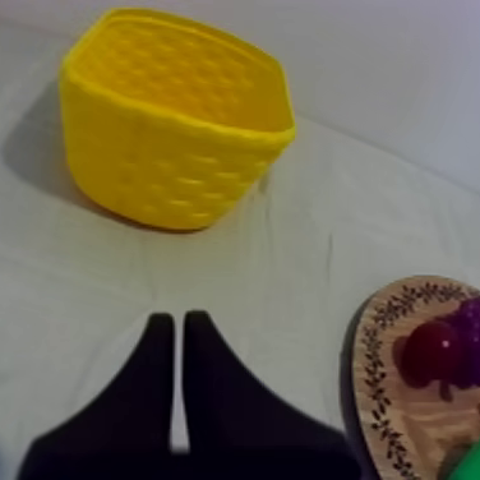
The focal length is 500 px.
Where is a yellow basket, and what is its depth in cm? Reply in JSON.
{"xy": [178, 139], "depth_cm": 34.3}
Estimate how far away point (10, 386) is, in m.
0.285
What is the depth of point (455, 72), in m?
0.585
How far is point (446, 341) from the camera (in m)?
0.351
